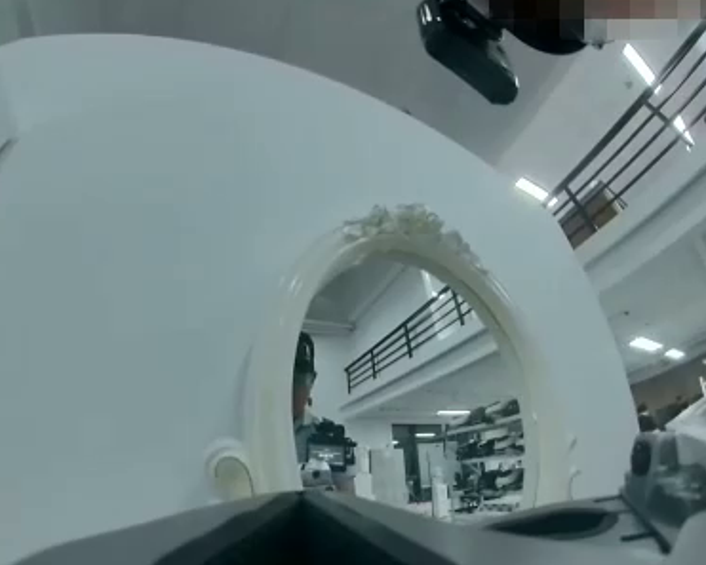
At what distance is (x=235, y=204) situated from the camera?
0.489 meters

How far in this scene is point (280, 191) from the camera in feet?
1.794

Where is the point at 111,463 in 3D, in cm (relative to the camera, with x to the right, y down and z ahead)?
(-27.0, 19.4, 20.7)

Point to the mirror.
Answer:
(419, 381)

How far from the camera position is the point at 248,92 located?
2.697 feet

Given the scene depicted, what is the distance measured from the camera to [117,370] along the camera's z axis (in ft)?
0.890

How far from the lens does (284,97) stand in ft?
2.811

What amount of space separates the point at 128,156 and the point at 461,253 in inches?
27.29

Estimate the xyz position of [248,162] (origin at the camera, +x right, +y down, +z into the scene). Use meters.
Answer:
(-0.207, -0.258, 0.573)

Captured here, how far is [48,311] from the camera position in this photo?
0.270m

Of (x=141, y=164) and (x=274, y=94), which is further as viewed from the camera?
(x=274, y=94)

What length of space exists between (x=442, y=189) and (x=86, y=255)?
82.9cm

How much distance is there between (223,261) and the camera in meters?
0.420

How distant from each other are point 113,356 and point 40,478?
182mm

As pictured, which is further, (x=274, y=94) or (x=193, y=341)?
(x=274, y=94)

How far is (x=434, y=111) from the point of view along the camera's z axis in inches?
160.62

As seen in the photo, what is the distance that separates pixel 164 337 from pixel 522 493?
2.013 ft

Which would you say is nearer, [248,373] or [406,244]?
[248,373]
